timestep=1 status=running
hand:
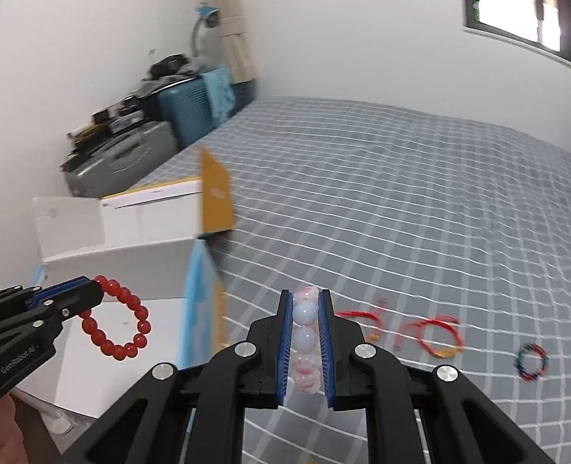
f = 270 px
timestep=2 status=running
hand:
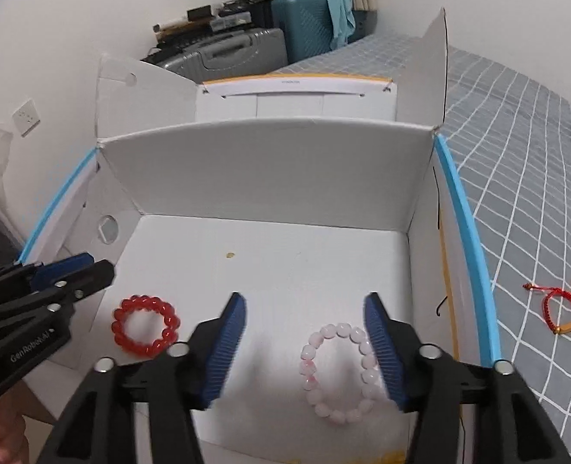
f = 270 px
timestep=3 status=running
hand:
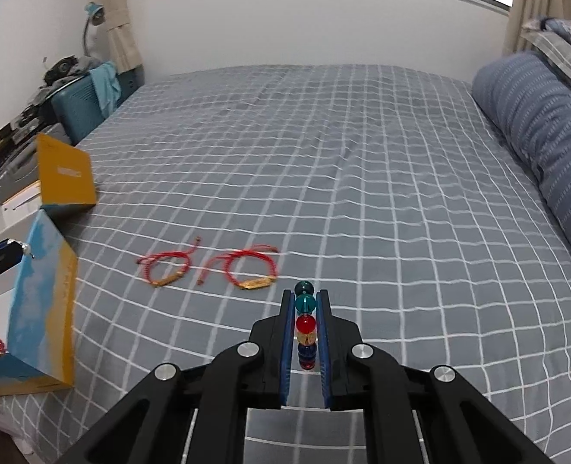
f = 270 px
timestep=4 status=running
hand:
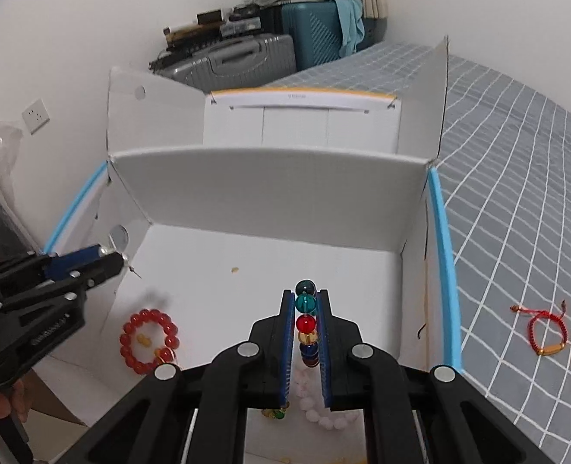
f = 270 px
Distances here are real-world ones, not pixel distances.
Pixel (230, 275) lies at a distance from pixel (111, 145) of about 21.2 centimeters.
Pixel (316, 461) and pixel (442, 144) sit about 52.6 centimeters from each other.
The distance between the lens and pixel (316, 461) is 15.5 centimeters.
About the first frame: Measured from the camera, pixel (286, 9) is 88.7 centimeters away.
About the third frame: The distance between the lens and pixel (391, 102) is 69.8 centimeters.
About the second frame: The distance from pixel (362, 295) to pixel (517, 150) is 46.8 centimeters.
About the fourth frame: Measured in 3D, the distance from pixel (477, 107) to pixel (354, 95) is 46.8 centimeters.
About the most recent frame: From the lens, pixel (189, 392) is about 6.6 centimeters away.
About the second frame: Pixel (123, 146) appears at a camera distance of 23.2 centimeters.
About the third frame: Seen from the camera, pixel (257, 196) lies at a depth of 44.0 centimeters.
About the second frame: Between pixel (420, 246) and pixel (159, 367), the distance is 20.0 centimeters.
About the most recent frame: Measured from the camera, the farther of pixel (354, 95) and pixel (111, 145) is pixel (354, 95).
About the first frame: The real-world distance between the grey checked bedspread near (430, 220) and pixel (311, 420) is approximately 44.4 centimeters.
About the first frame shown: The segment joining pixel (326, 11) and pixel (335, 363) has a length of 123.7 centimeters.
